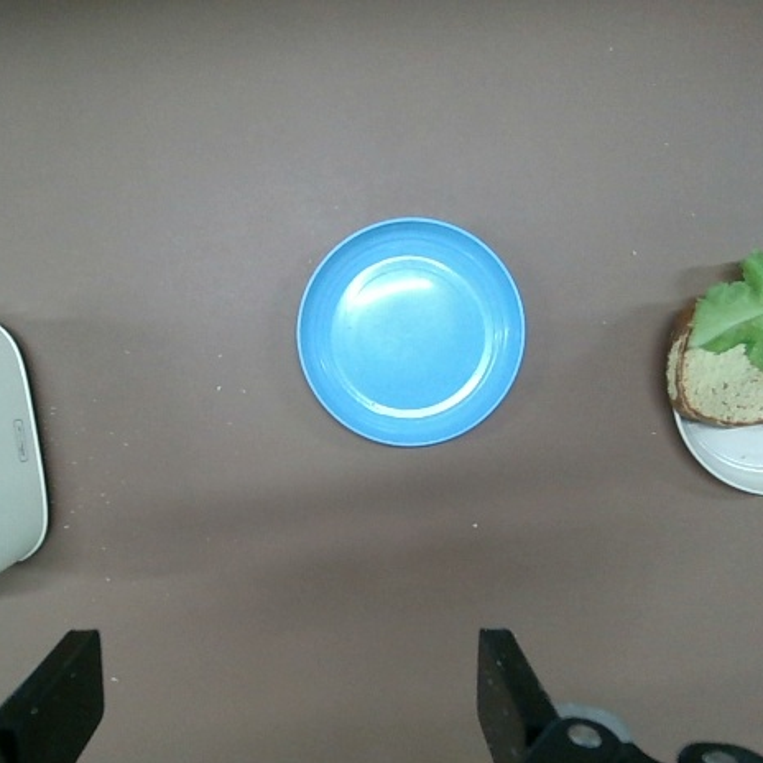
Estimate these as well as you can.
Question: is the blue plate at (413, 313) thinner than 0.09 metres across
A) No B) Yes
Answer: A)

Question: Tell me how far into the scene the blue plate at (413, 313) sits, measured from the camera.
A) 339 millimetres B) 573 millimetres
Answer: B)

